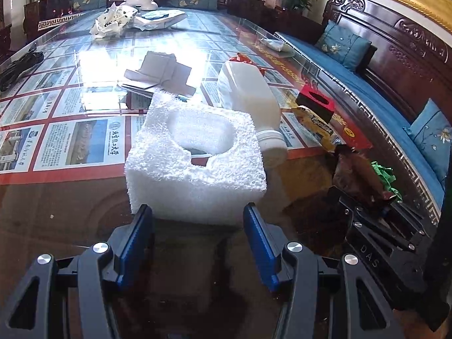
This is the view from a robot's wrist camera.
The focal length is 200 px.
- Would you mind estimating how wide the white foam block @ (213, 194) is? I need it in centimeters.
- 8.2 centimeters
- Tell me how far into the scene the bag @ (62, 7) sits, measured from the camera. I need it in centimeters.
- 117.1 centimeters
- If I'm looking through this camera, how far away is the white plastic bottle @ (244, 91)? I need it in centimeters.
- 18.9 centimeters
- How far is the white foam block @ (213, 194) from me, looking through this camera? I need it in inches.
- 4.6 inches
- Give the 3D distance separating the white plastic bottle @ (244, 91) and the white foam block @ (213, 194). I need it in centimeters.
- 11.8 centimeters
